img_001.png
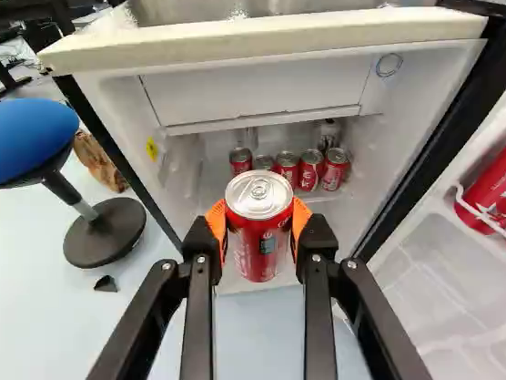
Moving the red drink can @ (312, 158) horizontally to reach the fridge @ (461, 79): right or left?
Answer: right
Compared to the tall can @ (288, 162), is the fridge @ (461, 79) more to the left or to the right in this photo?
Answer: right
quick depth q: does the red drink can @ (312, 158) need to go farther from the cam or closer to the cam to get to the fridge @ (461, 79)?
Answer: closer
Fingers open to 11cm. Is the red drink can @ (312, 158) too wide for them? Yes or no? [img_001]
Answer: no
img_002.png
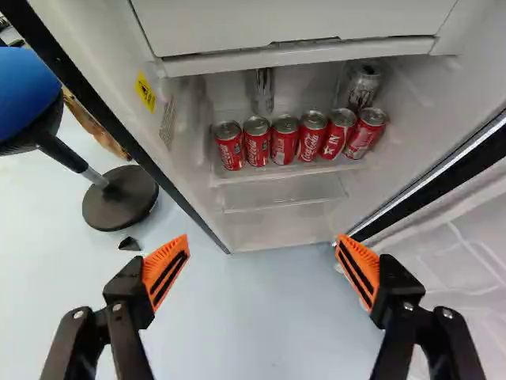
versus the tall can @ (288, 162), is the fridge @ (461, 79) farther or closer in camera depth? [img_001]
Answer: closer
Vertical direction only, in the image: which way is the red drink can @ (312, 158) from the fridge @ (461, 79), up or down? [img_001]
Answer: down
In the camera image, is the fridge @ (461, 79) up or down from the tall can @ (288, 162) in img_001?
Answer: up
